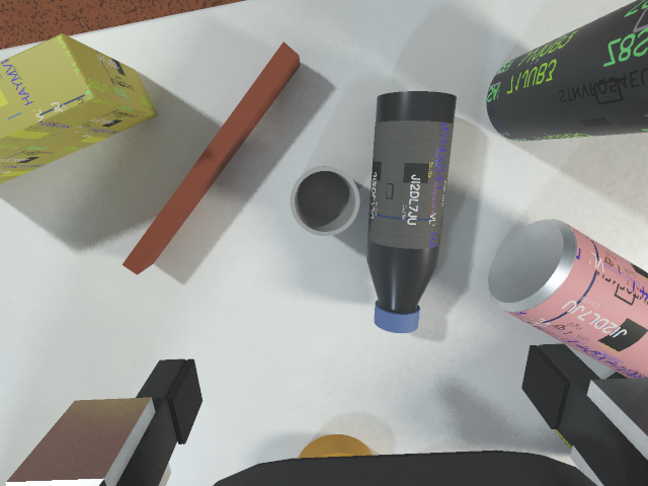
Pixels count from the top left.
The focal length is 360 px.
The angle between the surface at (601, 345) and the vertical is 50°.
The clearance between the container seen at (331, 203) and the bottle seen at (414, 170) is 0.9 cm.
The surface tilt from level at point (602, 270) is 31°.
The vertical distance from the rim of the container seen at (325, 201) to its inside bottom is 3.0 cm.
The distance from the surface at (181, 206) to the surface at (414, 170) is 14.1 cm.
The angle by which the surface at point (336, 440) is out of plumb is 0°.
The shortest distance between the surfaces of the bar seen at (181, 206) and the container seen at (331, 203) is 4.2 cm.
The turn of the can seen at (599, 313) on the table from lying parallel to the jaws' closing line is 31°.
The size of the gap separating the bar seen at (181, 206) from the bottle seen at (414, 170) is 5.1 cm.
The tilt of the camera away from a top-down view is 14°.
